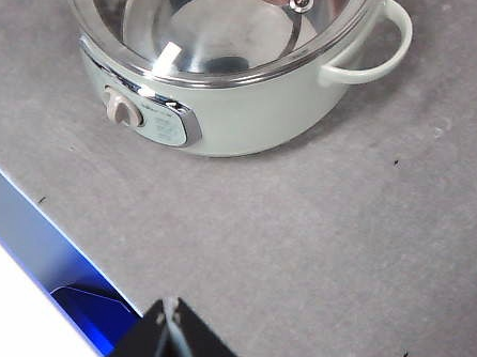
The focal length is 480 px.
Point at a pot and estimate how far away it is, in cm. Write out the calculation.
Position in the image: (268, 113)
Edge pixels: (82, 60), (400, 60)
Size in the image = 400 − 82 = 318 px
True size ≈ 23.4 cm
Depth = focal length × true size ÷ size in the image = 480 × 23.4 ÷ 318 = 35.3 cm
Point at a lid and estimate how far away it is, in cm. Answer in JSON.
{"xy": [215, 18], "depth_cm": 45.3}
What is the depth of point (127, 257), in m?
0.440
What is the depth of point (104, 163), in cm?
47.0
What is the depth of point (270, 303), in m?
0.412
